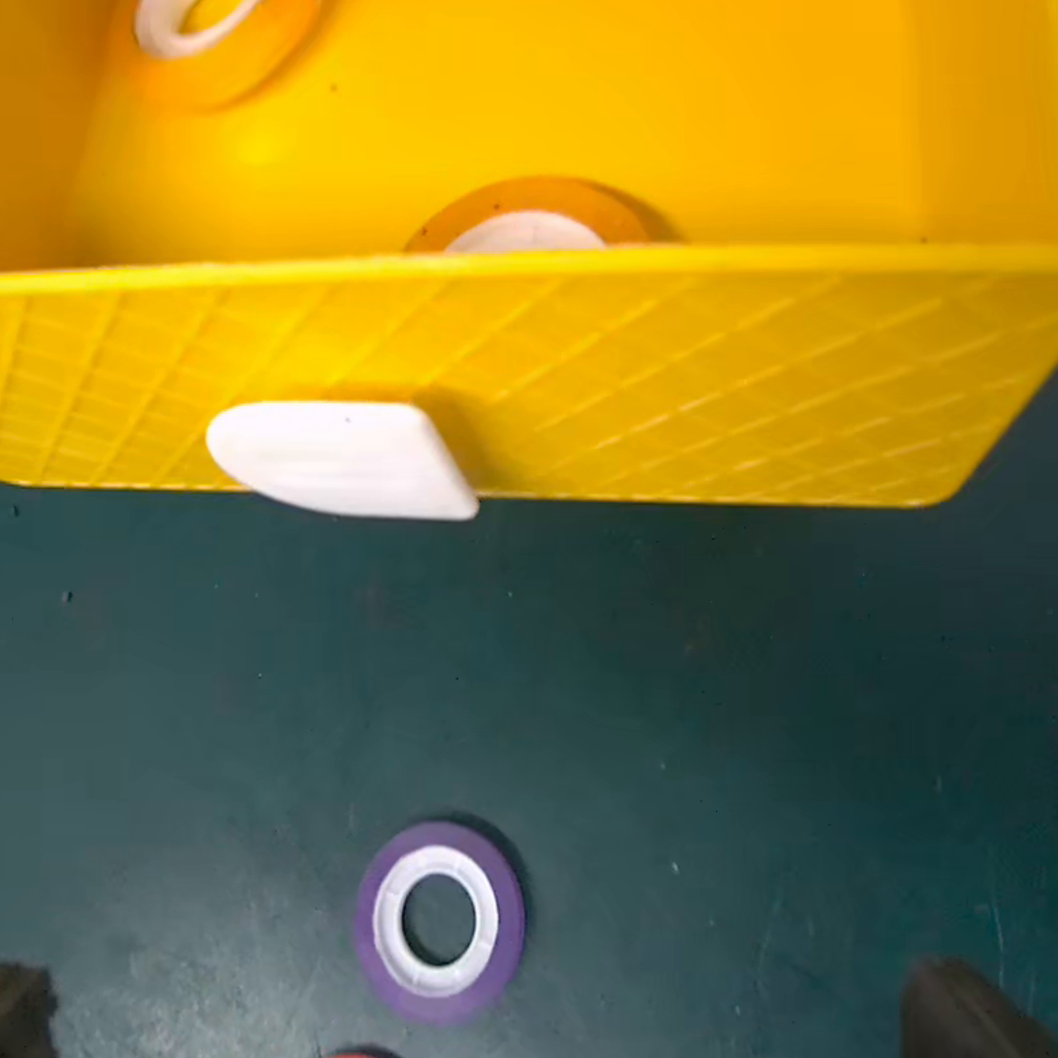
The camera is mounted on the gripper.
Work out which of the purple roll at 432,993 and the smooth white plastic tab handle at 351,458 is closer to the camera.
smooth white plastic tab handle

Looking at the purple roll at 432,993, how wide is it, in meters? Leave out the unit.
0.053

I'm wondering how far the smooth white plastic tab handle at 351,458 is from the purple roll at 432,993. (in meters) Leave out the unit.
0.207

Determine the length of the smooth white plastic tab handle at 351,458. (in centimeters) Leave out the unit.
3.5

